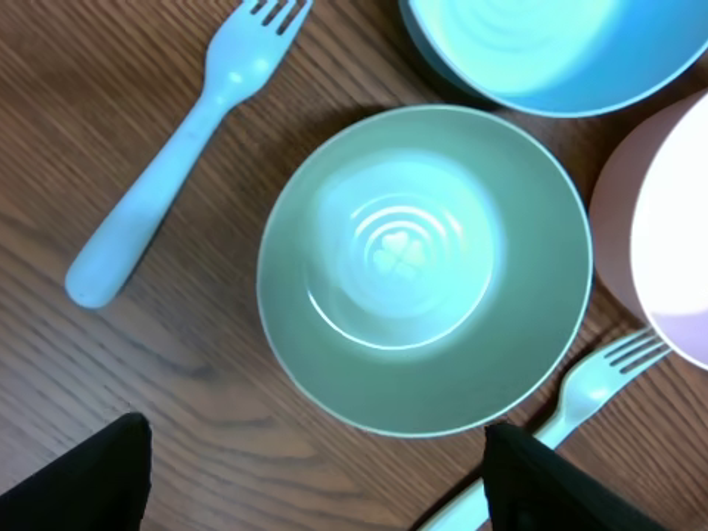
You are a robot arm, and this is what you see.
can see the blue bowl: Yes.
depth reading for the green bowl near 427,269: 216mm.
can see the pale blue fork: Yes.
